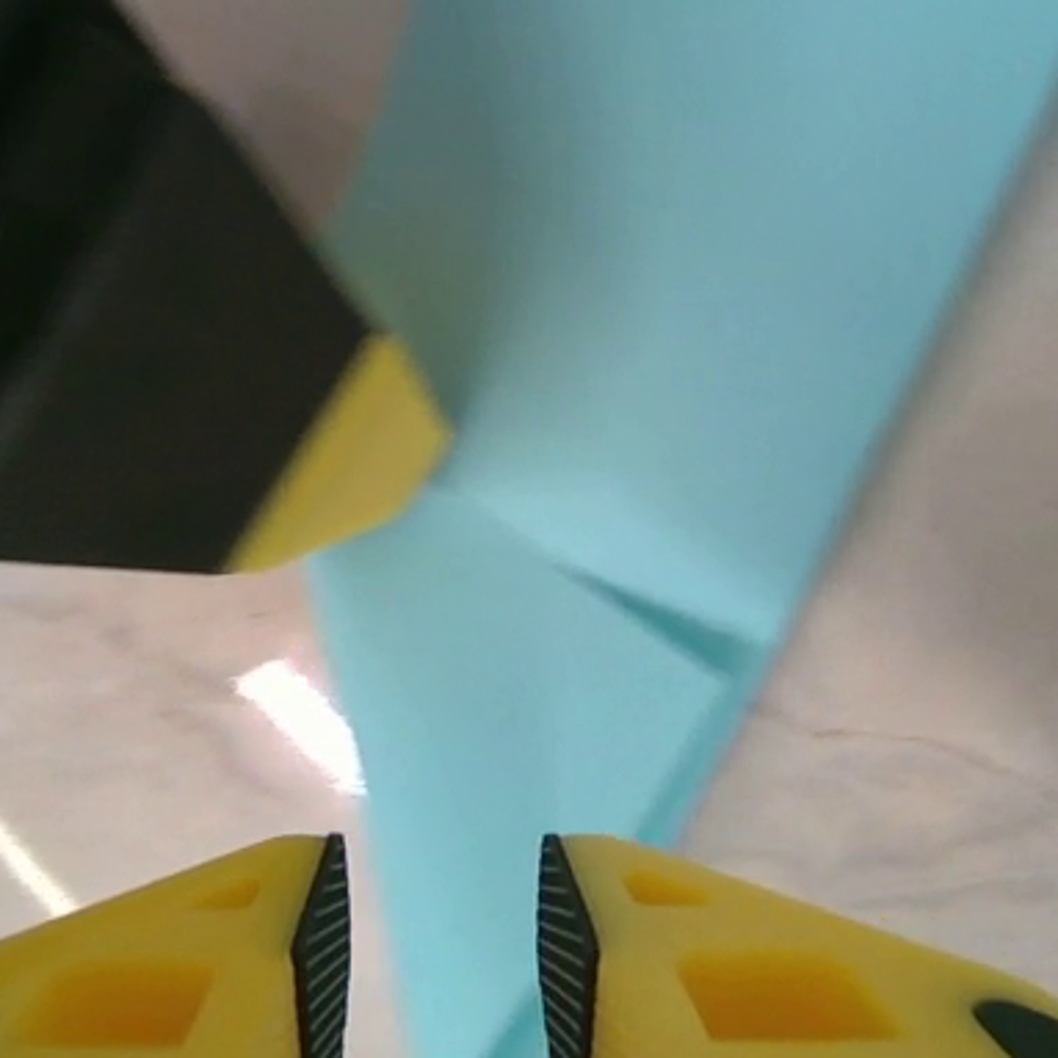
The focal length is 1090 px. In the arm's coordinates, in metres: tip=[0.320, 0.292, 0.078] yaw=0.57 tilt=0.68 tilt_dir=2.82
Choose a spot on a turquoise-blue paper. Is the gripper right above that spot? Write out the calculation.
Turquoise-blue paper: at (730, 64)
Where the gripper would land: (660, 750)
Gap right in the image ≈ 0.013 m
Gap up in the image ≈ 0.095 m
Image right, in the arm's axes = (cos(yaw), sin(yaw)) = (cos(0.57), sin(0.57)) = (0.842, 0.540)
Image up, in the arm's axes = (-sin(yaw), cos(yaw)) = (-0.540, 0.842)
Move = gap right × image right + gap up × image up = 0.013 × (0.842, 0.540) + 0.095 × (-0.540, 0.842) = (-0.040, 0.087) m
Target = tip + move = (0.320, 0.292) + (-0.040, 0.087) = (0.280, 0.379) m
Length of the move = √((-0.040)² + 0.087²) = 0.096 m
Lined up (within 0.02 m)? 0.096 ≥ 0.02, so no
